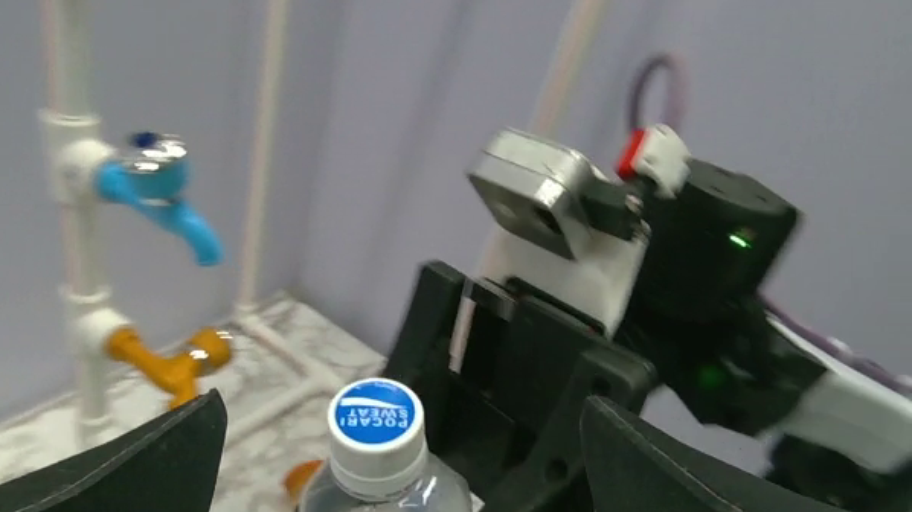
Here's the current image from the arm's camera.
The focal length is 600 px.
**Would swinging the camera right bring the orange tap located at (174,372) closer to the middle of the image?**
No

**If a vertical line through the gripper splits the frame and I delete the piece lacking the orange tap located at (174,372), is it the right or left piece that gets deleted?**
Right

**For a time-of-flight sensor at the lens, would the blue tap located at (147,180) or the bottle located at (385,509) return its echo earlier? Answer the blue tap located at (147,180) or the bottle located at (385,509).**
The bottle

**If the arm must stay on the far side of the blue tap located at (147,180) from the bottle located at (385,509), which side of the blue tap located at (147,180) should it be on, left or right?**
Left

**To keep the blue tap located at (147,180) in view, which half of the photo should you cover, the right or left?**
Right

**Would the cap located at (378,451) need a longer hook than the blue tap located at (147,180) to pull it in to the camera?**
No

